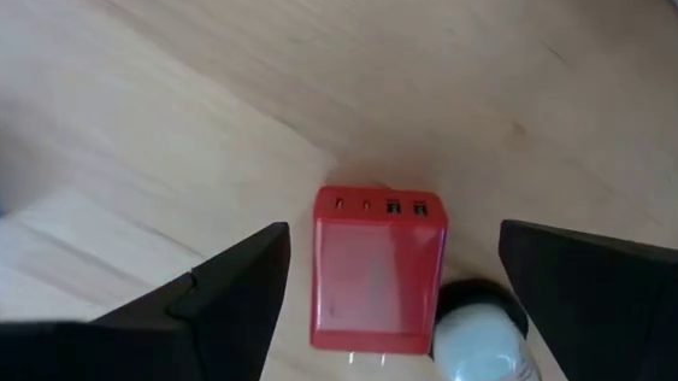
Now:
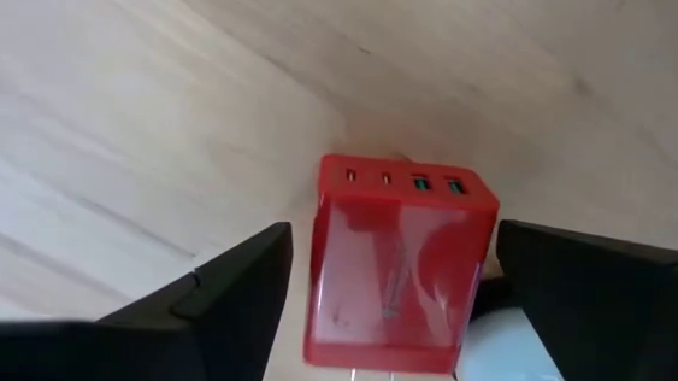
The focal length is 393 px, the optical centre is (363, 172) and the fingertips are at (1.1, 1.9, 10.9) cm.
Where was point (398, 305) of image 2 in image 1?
[380, 301]
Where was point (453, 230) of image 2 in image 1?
[417, 244]
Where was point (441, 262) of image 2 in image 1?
[409, 268]
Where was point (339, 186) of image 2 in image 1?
[329, 212]
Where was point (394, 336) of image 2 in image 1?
[379, 325]
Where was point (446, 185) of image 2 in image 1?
[412, 207]
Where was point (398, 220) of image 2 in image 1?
[374, 237]
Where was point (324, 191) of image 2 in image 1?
[318, 216]
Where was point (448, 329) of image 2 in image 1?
[421, 320]
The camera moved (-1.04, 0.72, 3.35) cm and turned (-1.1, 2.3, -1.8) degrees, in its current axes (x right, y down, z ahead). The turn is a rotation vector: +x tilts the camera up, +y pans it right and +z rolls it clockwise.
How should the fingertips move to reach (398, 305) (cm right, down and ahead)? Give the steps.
Match in image 1: (380, 301)
Lens distortion: small
With the camera's turn undone = (380, 301) rotated by (1.1, -2.3, 1.8) degrees = (360, 293)
Shift in x = 360 - 398 = -38 px
Pixels from centre = 360 - 363 = -3 px
Depth = (focal length * move right - pixels from centre * move ahead) / shift = (393 * (-1.04) - (-3) * 3.35) / (-38) = (-408.72 - (-10.05)) / (-38) = -398.67 / (-38) = 10.5 cm
Right of the camera = (x - centre x) * depth / focal length = (398 - 363) * 10.5 / 393 = 0.9 cm
Down from the camera = (y - centre y) * depth / focal length = (305 - 172) * 10.5 / 393 = 3.6 cm
From the fingertips = (right, down, depth) - fingertips = (0.9, 3.6, 10.5) - (1.1, 1.9, 10.9) = (-0.2, 1.7, -0.4) cm
If I closed now, would that point be between the fingertips? maybe
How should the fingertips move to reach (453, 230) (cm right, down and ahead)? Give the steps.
Match in image 1: (417, 244)
Lens distortion: small
With the camera's turn undone = (417, 244) rotated by (1.1, -2.3, 1.8) degrees = (399, 237)
Shift in x = 399 - 453 = -54 px
Pixels from centre = 399 - 363 = 36 px
Depth = (focal length * move right - pixels from centre * move ahead) / shift = (393 * (-1.04) - 36 * 3.35) / (-54) = (-408.72 - 120.6) / (-54) = -529.32 / (-54) = 9.8 cm
Right of the camera = (x - centre x) * depth / focal length = (453 - 363) * 9.8 / 393 = 2.2 cm
Down from the camera = (y - centre y) * depth / focal length = (230 - 172) * 9.8 / 393 = 1.4 cm
From the fingertips = (right, down, depth) - fingertips = (2.2, 1.4, 9.8) - (1.1, 1.9, 10.9) = (1.1, -0.5, -1.1) cm
If I closed now, would that point be between the fingertips? yes
